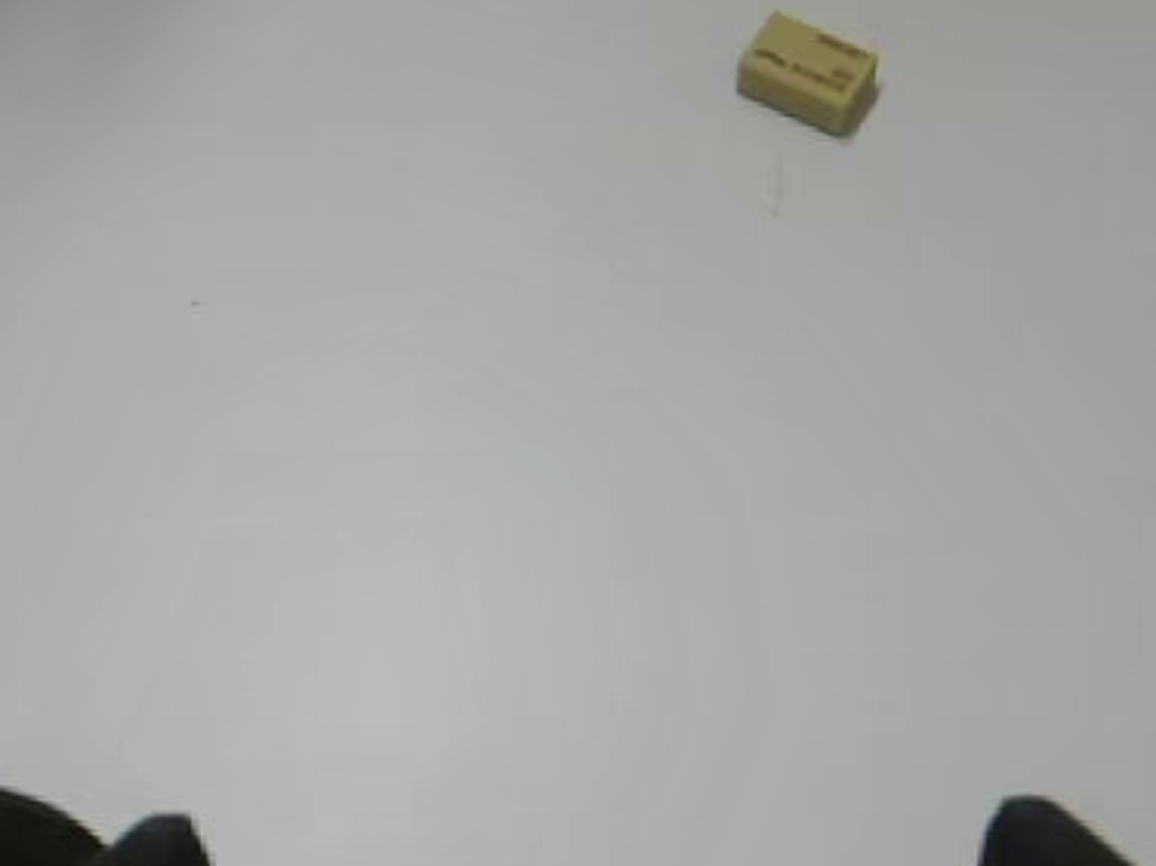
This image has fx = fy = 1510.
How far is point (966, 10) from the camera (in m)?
0.419
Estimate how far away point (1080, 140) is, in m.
0.400
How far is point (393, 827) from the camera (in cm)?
32.2
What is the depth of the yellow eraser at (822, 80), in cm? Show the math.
True span ~ 3.4 cm
Opposite edges: (749, 48), (868, 100)
Span in pixels = sqrt((868 - 749)**2 + (100 - 48)**2) = 130 px
Distance = focal length * true span / span in pixels = 1510 * 3.4 / 130 = 39.5 cm
